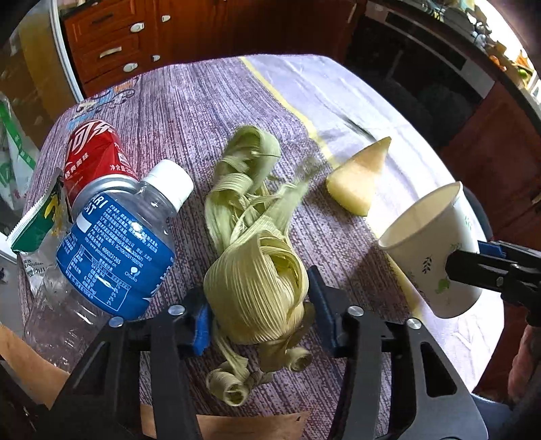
**Where in the image do you see the worktop, and how far from the camera (in centimeters)?**
(189, 102), 20.4 centimetres

**corn husks visible? (Y/N)**
Y

